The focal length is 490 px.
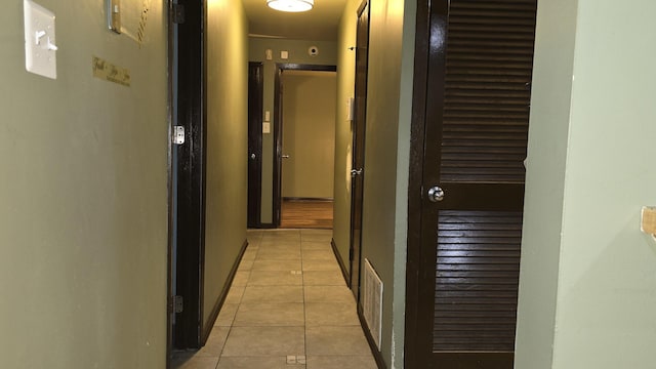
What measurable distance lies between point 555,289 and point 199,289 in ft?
6.57

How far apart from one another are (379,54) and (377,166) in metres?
0.61

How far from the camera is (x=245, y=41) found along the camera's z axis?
490 cm

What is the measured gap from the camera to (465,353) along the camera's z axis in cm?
223

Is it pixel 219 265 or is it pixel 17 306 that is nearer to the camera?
pixel 17 306

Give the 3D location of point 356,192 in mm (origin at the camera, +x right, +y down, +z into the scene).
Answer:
(203, 55, 3520)

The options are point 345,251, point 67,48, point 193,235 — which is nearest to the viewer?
point 67,48

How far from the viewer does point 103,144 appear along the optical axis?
1297 mm

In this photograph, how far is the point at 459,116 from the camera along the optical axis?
2148 mm

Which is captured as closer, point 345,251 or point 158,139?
point 158,139

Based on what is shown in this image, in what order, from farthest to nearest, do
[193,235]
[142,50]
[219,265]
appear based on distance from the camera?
[219,265], [193,235], [142,50]

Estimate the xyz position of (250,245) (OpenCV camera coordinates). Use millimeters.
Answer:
(-825, 650, 5211)

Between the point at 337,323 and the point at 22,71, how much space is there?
8.23ft

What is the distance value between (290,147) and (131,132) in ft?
24.0

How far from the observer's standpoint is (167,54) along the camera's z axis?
6.39ft

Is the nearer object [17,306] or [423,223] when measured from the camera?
[17,306]

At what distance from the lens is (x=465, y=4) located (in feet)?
6.90

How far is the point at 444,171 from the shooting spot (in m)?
2.15

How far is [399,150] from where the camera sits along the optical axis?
2.13 m

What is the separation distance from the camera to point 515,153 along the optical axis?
7.23 feet

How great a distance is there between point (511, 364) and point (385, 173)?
1061mm

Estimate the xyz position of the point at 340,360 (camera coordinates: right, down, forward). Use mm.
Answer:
(67, 915, 2547)

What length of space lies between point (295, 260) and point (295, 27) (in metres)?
2.55
